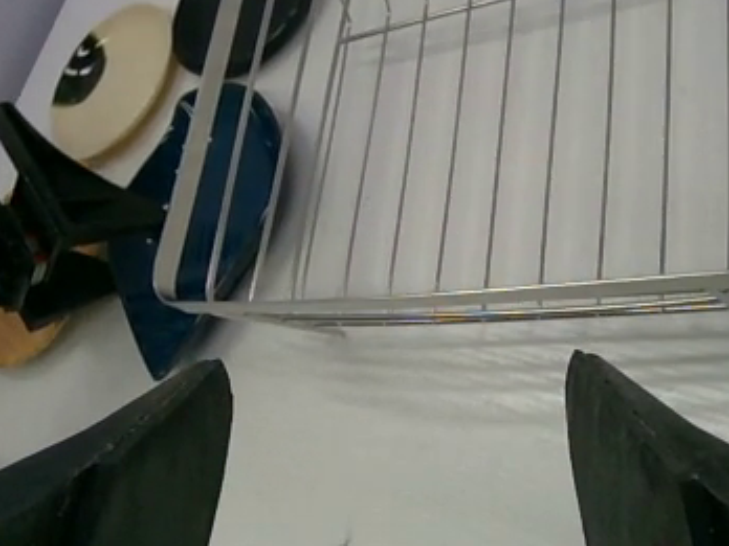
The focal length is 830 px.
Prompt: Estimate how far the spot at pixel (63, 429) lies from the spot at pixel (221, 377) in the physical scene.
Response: about 50.7 cm

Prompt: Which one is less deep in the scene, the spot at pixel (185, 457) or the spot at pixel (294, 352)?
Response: the spot at pixel (185, 457)

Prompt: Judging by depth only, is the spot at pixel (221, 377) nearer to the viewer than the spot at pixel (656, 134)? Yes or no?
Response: yes

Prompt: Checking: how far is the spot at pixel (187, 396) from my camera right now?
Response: about 12.4 cm

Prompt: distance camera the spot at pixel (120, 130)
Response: about 68.6 cm

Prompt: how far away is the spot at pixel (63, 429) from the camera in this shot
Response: about 60.5 cm

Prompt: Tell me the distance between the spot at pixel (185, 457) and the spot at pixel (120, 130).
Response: about 60.6 cm

